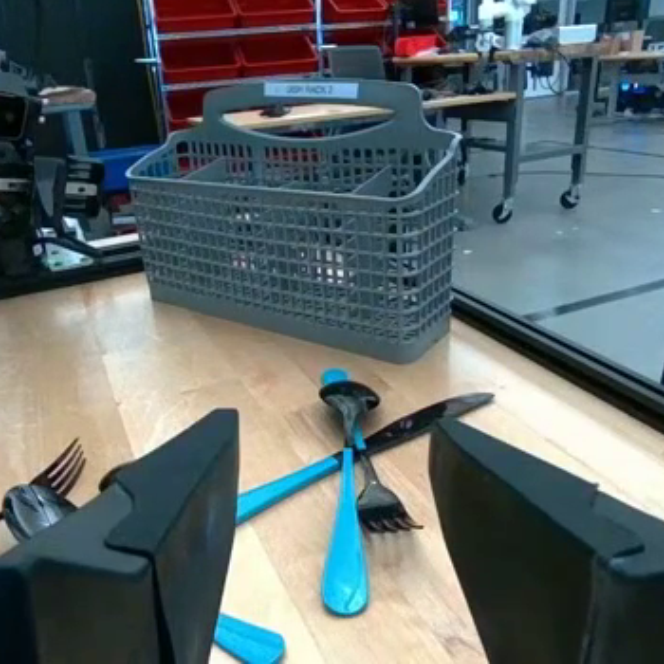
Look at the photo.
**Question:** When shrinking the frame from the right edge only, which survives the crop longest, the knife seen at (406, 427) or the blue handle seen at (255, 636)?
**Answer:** the blue handle

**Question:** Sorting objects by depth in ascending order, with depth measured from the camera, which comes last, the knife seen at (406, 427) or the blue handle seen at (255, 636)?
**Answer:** the knife

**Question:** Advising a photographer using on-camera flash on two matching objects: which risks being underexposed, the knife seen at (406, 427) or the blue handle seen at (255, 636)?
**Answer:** the knife

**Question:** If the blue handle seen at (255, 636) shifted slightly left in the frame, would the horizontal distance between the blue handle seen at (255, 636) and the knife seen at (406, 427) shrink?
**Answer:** no

